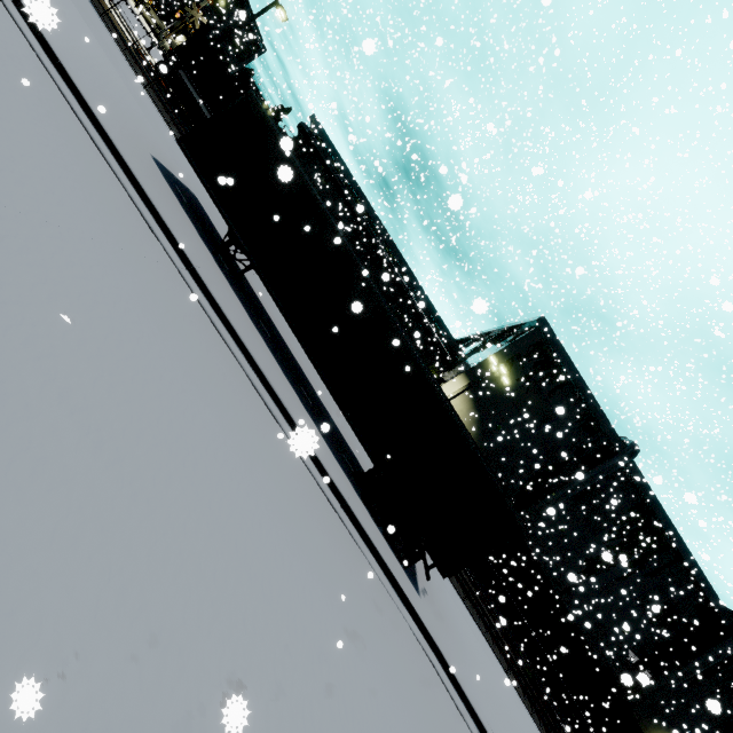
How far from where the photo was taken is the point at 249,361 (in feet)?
29.7

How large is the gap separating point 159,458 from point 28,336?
1.83m

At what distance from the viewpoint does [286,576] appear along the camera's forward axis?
5445 mm

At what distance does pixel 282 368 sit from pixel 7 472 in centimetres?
826

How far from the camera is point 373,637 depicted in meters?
6.99

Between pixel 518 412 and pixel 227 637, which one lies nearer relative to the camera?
pixel 227 637

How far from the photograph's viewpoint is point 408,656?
800 cm

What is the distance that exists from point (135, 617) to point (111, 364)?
2.88m

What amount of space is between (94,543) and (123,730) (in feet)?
4.33

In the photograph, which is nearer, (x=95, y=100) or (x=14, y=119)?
(x=14, y=119)

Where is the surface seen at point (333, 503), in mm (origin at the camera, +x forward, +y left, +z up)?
(8984, 800, -3355)

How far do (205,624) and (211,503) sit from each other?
1.47 metres

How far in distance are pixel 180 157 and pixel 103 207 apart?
1190cm

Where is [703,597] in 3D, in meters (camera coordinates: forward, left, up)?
(30.06, -27.67, -18.93)

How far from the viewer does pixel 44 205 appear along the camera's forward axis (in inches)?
204

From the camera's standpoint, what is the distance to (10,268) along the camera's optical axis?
156 inches

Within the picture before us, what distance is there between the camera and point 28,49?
7.84m

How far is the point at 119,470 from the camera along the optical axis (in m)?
3.77

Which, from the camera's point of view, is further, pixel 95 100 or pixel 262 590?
pixel 95 100

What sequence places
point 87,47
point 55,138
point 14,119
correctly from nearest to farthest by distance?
1. point 14,119
2. point 55,138
3. point 87,47

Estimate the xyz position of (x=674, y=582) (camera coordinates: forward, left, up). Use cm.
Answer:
(3042, -2553, -1792)

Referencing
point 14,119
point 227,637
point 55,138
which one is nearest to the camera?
point 227,637

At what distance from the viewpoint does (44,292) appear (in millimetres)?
4215
